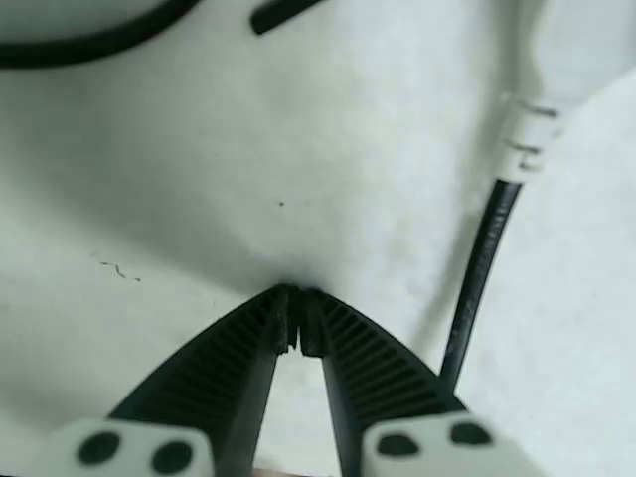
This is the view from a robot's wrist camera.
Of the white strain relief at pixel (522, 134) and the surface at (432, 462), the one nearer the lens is the surface at (432, 462).
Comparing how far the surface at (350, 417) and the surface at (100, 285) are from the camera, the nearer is the surface at (350, 417).
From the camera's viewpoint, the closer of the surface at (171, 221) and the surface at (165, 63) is the surface at (165, 63).
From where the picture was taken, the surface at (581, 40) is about 0.105 metres away.
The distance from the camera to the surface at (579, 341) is 0.175 metres.
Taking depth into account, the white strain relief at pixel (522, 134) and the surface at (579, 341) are 0.097 metres apart.
